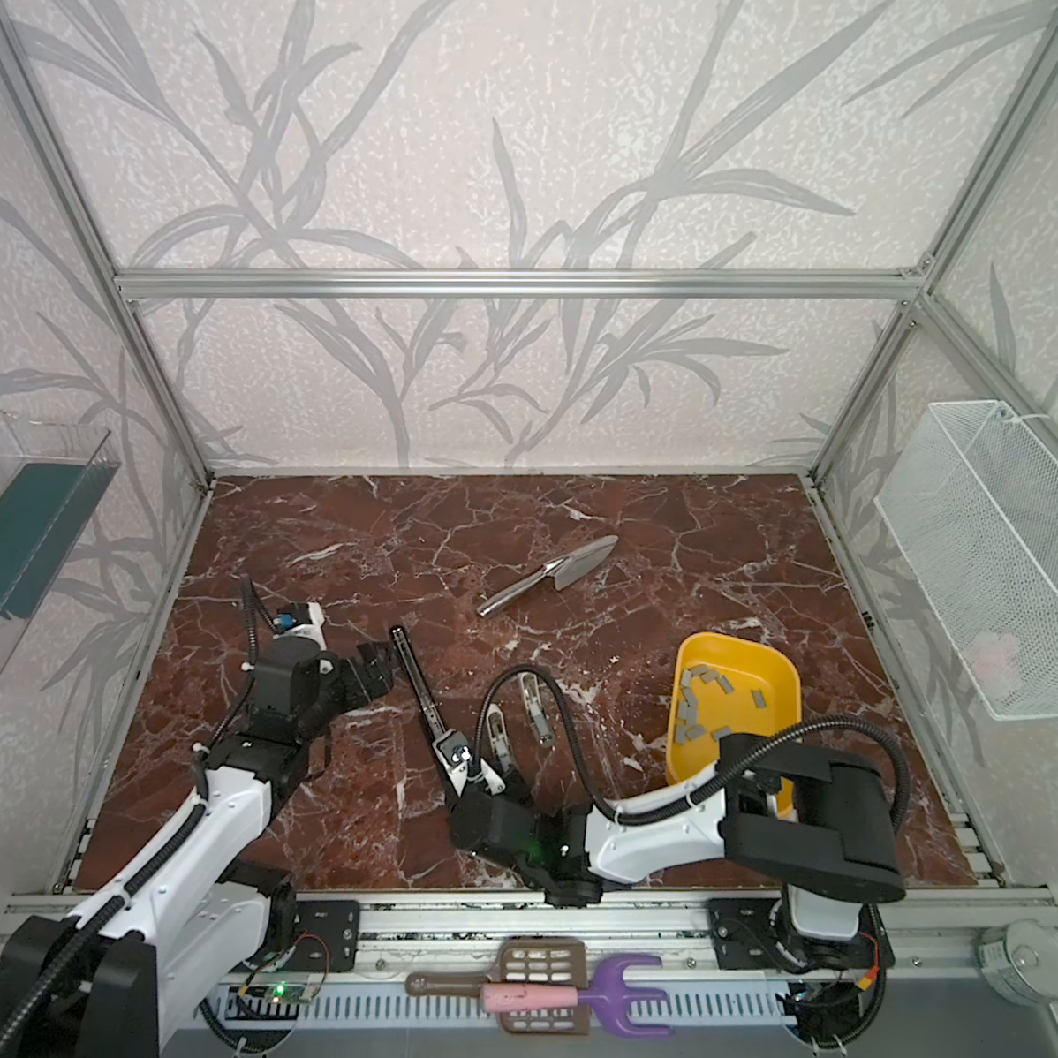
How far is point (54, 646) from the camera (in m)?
0.87
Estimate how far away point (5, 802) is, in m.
0.78
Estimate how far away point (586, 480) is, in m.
1.23
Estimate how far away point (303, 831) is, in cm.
83.5
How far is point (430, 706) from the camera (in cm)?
91.7
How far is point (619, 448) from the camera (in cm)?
124.7
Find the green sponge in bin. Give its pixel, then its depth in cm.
(22, 553), 64.6 cm
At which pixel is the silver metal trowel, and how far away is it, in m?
(566, 569), 1.081 m
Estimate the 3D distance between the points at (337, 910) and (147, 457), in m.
0.77
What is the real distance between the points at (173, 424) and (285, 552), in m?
0.30
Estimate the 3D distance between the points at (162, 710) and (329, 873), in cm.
34.6
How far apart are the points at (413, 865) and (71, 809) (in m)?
0.49
